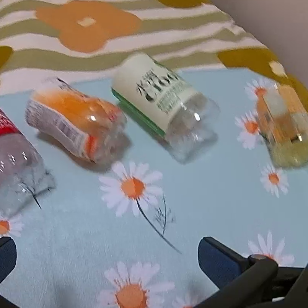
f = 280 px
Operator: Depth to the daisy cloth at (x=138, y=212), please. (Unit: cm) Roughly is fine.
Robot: 26 cm
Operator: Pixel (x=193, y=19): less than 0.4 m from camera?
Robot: No
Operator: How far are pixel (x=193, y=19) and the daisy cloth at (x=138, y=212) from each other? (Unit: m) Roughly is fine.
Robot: 0.70 m
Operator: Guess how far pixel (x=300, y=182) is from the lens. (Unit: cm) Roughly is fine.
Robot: 31 cm
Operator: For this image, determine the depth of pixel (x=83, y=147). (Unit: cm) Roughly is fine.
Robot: 24 cm
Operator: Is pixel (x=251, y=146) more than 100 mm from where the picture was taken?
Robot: Yes
